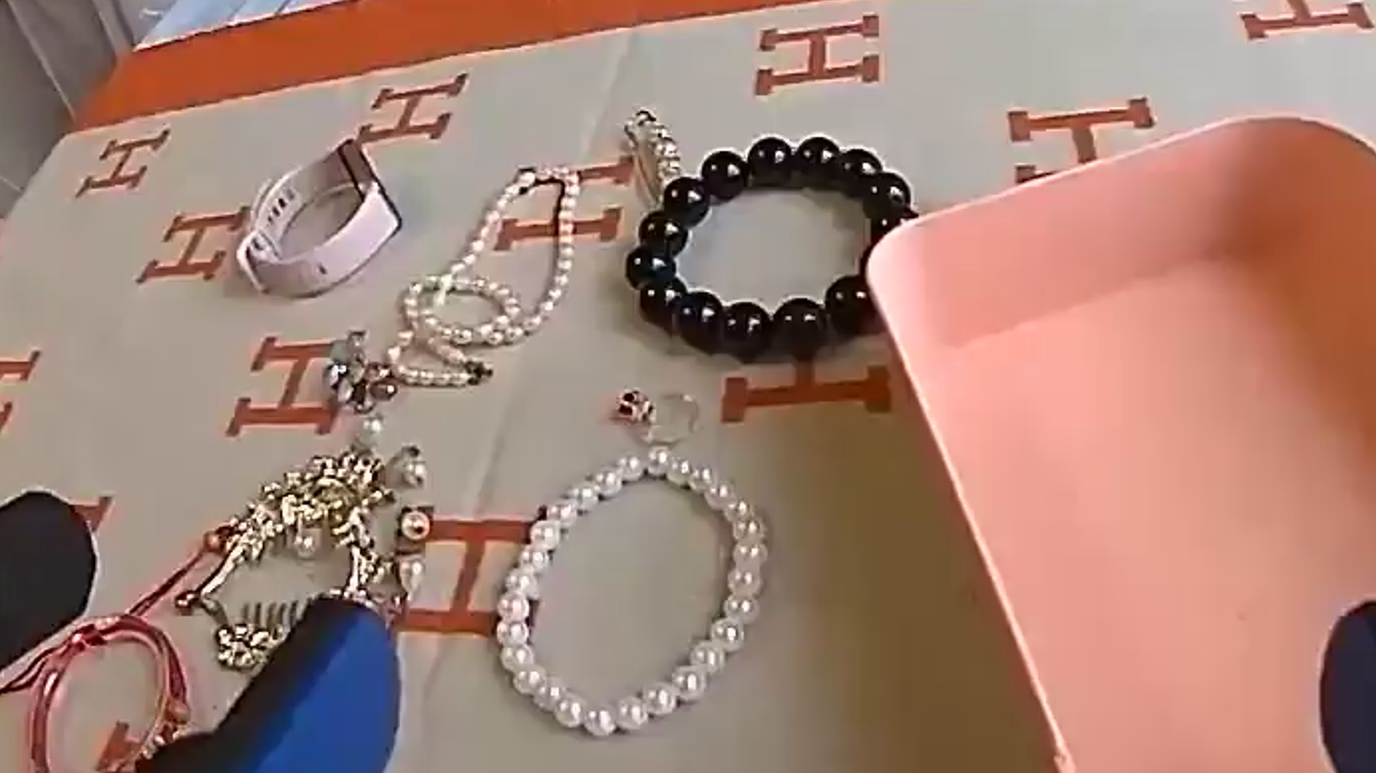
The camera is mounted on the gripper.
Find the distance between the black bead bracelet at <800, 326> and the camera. Roughly 328 millimeters
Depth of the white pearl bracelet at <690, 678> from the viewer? Roughly 261 millimeters
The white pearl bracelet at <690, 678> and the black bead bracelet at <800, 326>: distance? Roughly 104 millimeters
